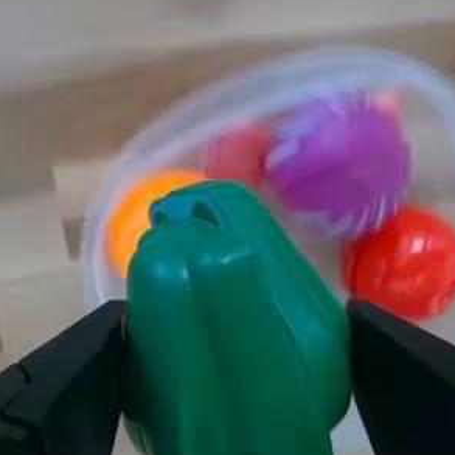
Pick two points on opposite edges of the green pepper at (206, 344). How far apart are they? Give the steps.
True size: about 3.9 cm
Endpoints: (127, 343), (346, 346)
Size in the image = sqrt((346 - 127)^2 + (346 - 343)^2) = 219 px
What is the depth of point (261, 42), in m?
0.209
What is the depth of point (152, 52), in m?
0.201
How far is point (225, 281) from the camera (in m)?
0.082
